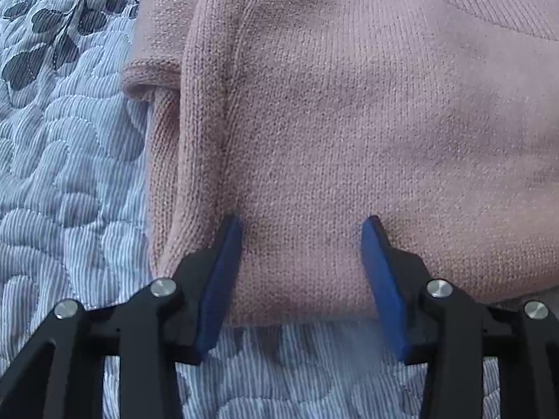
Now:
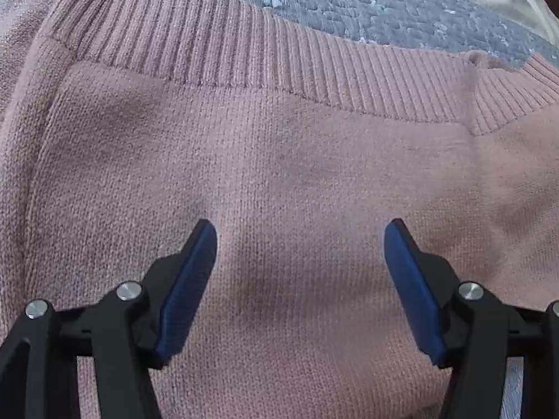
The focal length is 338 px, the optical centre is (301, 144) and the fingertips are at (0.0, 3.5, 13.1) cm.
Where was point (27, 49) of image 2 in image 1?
out of view
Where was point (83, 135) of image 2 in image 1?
[280, 5]
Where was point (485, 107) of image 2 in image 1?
out of view
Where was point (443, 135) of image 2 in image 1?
[555, 49]
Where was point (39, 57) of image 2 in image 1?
out of view
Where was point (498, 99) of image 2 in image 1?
out of view
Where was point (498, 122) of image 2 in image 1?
out of view
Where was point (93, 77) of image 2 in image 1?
out of view
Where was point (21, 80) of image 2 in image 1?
out of view
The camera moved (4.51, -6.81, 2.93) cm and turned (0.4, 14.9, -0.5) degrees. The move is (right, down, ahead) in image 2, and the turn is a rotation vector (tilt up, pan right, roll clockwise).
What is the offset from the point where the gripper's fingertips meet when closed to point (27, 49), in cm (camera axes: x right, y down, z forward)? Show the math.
Match in image 1: out of view, so can't triangulate
Estimated depth: about 13.0 cm
Right of the camera: about -14.6 cm
Down from the camera: about -5.1 cm
From the fingertips = (right, down, depth) - fingertips = (-14.6, -5.1, 13.0) - (0.0, 3.5, 13.1) = (-14.6, -8.6, -0.1) cm
Between the fingers? no
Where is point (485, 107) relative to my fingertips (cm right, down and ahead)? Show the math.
Match in image 1: out of view, so can't triangulate
Estimated depth: about 25.2 cm
Right of the camera: about 15.5 cm
Down from the camera: about -3.1 cm
From the fingertips = (right, down, depth) - fingertips = (15.5, -3.1, 25.2) - (0.0, 3.5, 13.1) = (15.5, -6.6, 12.1) cm
Between the fingers? no
